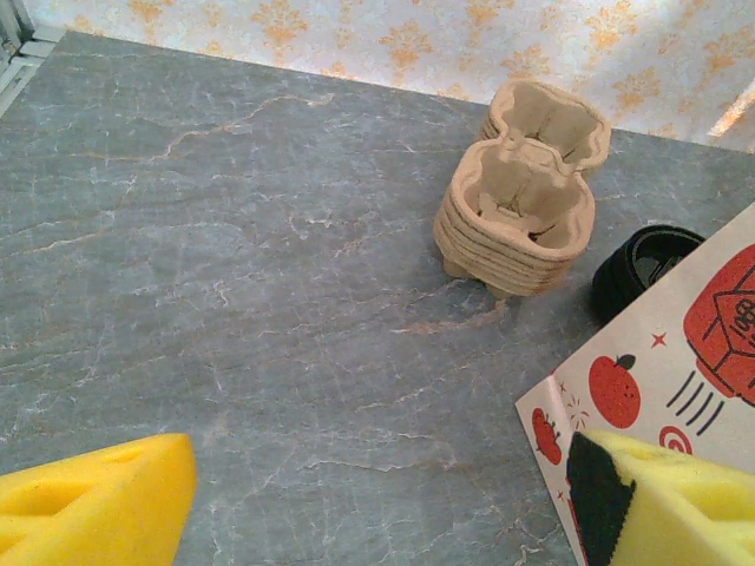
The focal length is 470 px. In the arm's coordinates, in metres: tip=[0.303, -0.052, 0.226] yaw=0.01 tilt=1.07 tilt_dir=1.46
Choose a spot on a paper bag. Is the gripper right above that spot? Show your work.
Paper bag: at (664, 377)
Spot straight below the gripper: (303, 551)
Offset right in the picture ≈ 0.145 m
Offset up in the picture ≈ 0.059 m
Picture right, in the arm's axes = (cos(yaw), sin(yaw)) = (cos(0.01), sin(0.01)) = (1.000, 0.010)
Picture up, in the arm's axes = (-sin(yaw), cos(yaw)) = (-0.010, 1.000)
Move = offset right × picture right + offset up × picture up = 0.145 × (1.000, 0.010) + 0.059 × (-0.010, 1.000) = (0.144, 0.060) m
Goal = tip + move = (0.303, -0.052) + (0.144, 0.060) = (0.447, 0.008) m
Length of the move = √(0.144² + 0.060²) = 0.156 m
Lined up (within 0.02 m)? 0.156 ≥ 0.02, so no
